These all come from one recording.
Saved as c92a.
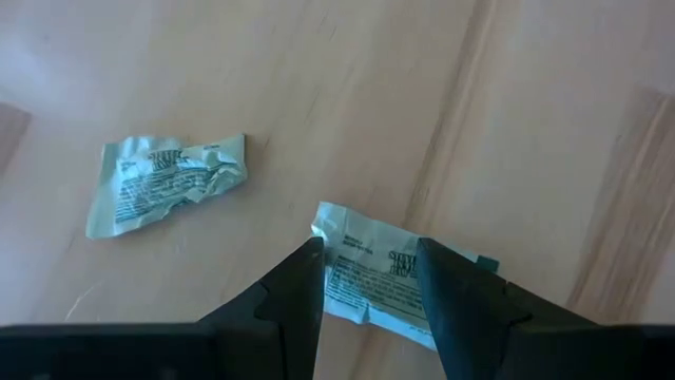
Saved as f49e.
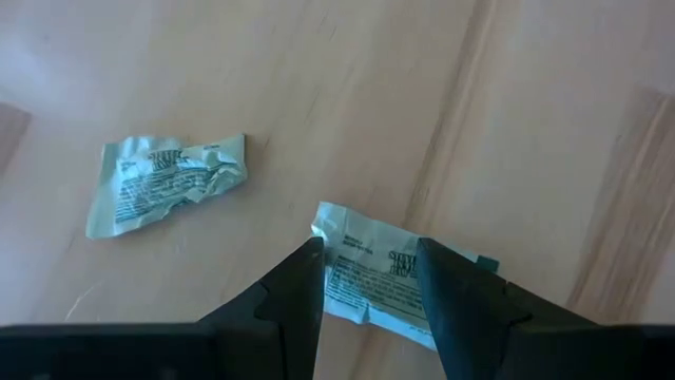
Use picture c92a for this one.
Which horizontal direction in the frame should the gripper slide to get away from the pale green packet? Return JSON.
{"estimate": "right"}

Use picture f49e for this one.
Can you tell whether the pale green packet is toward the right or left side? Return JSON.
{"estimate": "left"}

